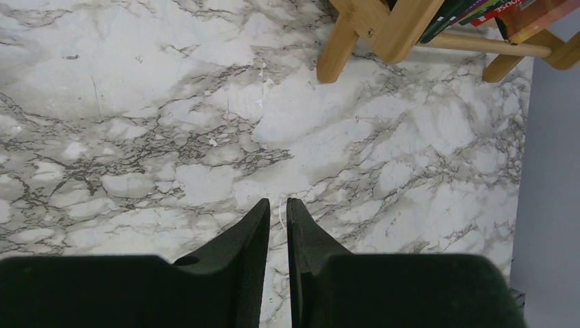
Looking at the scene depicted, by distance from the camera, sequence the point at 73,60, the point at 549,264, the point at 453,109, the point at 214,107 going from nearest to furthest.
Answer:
the point at 73,60, the point at 214,107, the point at 453,109, the point at 549,264

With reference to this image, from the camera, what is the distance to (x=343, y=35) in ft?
0.956

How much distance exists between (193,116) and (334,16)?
0.198 m

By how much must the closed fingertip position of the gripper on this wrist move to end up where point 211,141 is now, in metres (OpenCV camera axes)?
(-0.073, -0.045, 0.140)

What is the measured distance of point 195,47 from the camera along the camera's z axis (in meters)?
0.270

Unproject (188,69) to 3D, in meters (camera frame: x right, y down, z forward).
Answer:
(-0.095, -0.090, 0.270)

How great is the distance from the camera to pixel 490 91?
1.711 ft

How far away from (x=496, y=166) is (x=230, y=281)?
660 mm

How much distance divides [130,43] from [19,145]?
11.4 cm

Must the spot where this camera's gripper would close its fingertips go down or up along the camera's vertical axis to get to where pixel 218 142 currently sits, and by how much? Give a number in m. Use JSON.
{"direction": "up", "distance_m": 0.044}

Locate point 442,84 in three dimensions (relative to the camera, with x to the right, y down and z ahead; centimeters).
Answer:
(23.0, -12.8, 45.2)

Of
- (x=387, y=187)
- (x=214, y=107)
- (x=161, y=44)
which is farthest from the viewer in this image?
(x=387, y=187)

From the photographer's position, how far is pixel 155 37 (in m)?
0.253

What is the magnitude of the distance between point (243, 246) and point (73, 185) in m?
0.225

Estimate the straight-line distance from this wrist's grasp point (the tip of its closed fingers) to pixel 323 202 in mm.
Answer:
226

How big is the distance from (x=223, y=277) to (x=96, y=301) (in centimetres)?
1.5

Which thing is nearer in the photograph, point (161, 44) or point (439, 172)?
point (161, 44)

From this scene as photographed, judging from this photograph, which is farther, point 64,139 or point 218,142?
point 218,142

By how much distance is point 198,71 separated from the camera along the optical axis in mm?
274

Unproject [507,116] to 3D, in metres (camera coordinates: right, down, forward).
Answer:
(0.412, -0.098, 0.561)

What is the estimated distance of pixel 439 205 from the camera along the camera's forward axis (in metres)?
0.491

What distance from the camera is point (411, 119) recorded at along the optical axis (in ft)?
1.403

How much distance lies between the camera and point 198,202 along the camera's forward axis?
0.956 ft

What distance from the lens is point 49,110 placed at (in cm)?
22.5

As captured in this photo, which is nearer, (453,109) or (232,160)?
(232,160)

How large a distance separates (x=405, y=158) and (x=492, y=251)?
35.2 centimetres

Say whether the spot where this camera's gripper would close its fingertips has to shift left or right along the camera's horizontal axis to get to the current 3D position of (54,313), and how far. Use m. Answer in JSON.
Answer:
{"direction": "left", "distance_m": 0.017}
